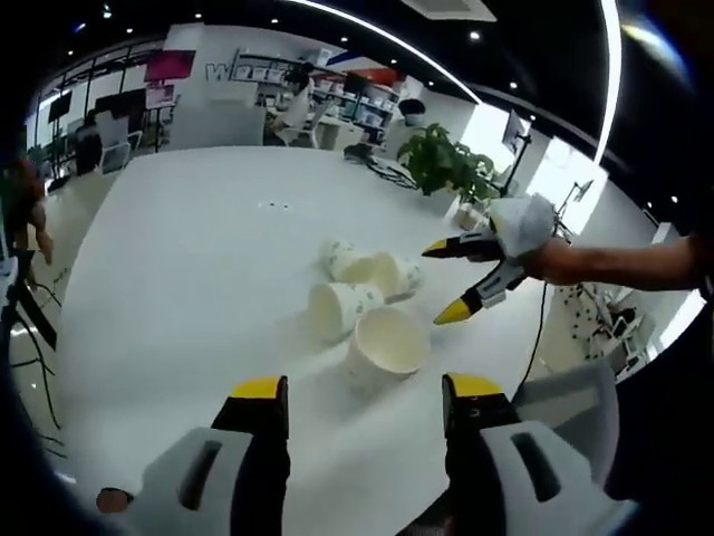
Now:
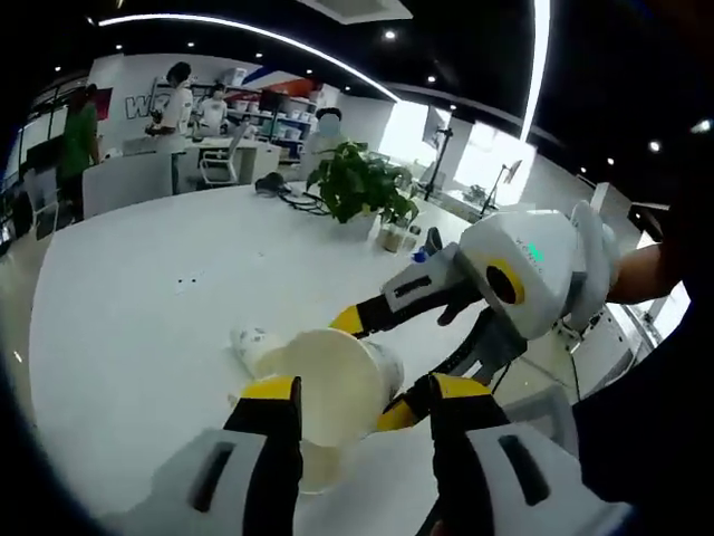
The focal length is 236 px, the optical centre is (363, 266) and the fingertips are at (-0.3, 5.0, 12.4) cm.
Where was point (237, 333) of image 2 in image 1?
[329, 244]
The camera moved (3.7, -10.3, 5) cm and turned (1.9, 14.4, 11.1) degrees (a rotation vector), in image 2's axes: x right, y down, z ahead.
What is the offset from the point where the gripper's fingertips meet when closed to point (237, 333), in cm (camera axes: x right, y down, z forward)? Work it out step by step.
In image 1: (329, 244)
Lens distortion: too large to triangulate
Depth by eye ≈ 30.7 cm
Right of the camera ≈ -18.9 cm
Down from the camera ≈ 10.0 cm
Offset = (right, down, depth) − fingertips = (-18.9, 10.0, 30.7) − (-0.3, 5.0, 12.4) = (-18.6, 5.0, 18.3) cm
Would closing now pinch that exact spot? no
